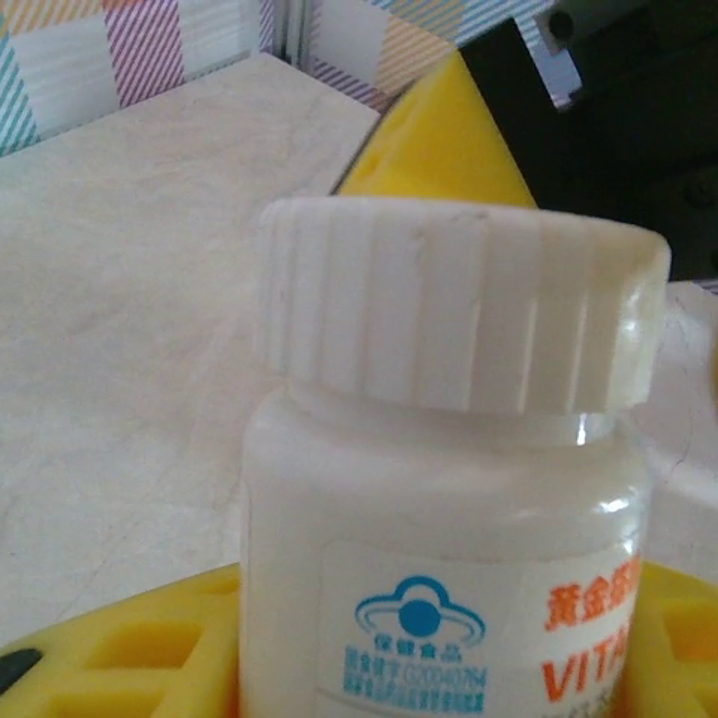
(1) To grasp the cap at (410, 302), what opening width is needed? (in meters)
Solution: 0.018 meters
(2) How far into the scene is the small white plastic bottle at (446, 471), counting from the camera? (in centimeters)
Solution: 5.2 centimeters
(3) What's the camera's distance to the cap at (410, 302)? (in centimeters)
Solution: 5.1 centimeters
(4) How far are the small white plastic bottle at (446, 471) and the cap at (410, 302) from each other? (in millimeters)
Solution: 15 millimeters
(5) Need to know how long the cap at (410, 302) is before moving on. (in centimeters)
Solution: 4.2 centimeters
